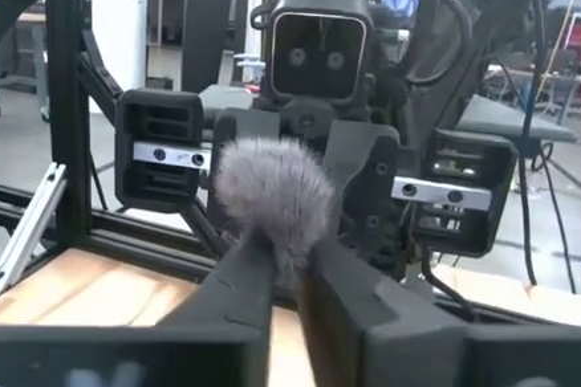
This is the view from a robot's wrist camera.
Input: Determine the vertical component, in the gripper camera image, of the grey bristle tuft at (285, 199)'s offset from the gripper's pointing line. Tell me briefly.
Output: Target offset 0.015m up.
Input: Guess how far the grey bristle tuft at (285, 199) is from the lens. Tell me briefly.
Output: It's roughly 0.094m from the lens.
